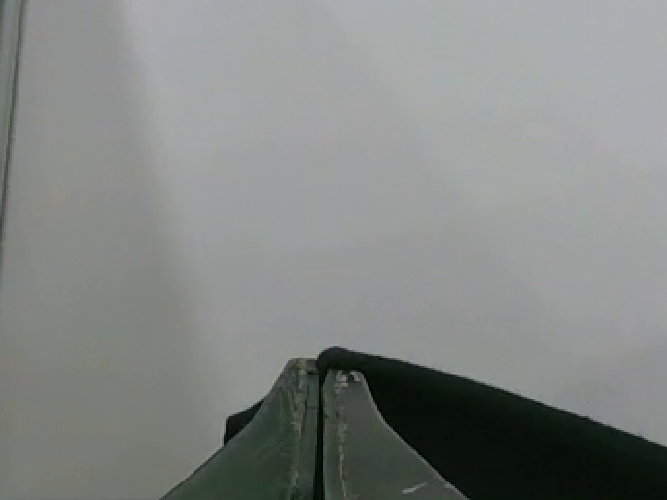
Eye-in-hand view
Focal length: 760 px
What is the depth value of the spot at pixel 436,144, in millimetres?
That's 735 mm.
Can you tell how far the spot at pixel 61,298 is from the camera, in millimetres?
About 776 mm.
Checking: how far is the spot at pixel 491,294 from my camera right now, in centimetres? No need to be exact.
I'd say 79 cm.
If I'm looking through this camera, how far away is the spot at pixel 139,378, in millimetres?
I'd estimate 809 mm.
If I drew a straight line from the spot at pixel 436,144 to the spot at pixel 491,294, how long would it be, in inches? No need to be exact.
The distance is about 7 in.
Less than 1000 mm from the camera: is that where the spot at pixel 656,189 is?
yes
